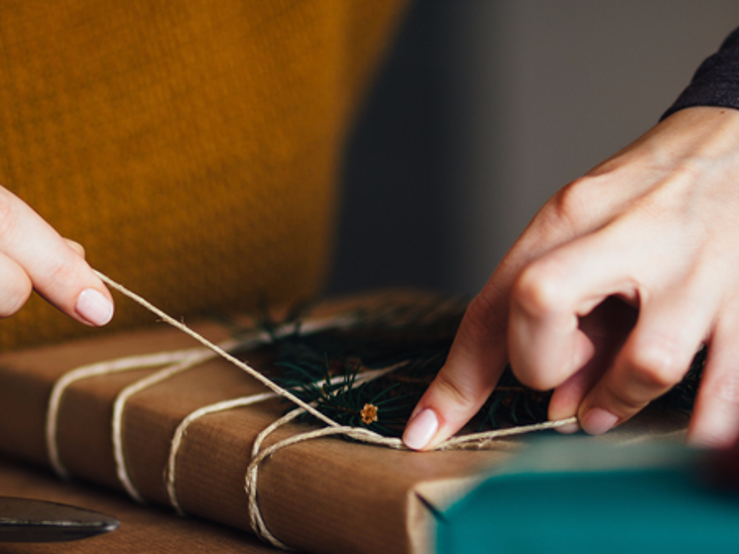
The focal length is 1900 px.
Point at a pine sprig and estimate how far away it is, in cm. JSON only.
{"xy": [407, 367], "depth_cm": 78.0}
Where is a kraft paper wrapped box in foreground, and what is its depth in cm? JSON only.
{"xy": [222, 443], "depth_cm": 72.5}
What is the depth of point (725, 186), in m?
0.72
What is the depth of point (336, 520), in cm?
67.8
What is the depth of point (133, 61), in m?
1.00
